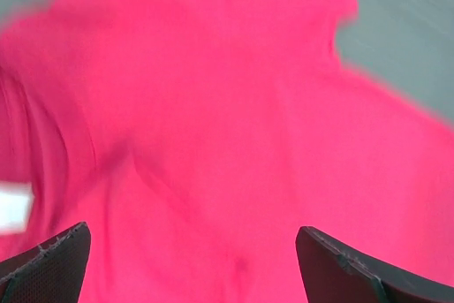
If the white label located at [7, 208] were moved farther out on its current side of the gripper, which way would it go in the image, left or right?
A: right B: left
B: left
If I push the white label located at [7, 208] from its left side, will it move toward the centre or away from the centre of the photo?
A: away from the centre B: toward the centre
B: toward the centre
